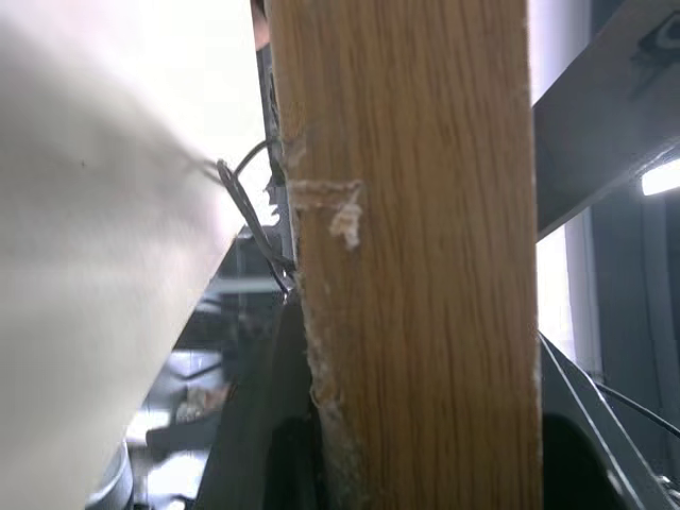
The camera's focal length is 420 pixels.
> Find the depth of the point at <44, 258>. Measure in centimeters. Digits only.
13.6
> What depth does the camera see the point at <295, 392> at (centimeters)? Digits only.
6.6
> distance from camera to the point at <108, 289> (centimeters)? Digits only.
17.0
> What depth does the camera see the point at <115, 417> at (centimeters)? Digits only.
17.3
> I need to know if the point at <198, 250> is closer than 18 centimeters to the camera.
No.
